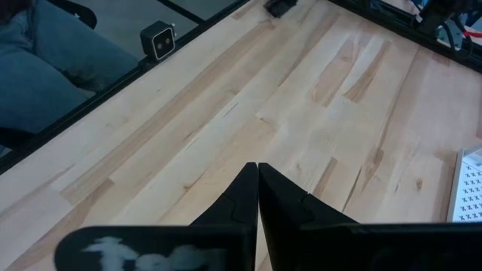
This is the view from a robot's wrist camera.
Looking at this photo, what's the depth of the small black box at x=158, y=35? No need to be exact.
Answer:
~38 centimeters
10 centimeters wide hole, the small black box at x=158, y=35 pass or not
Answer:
yes
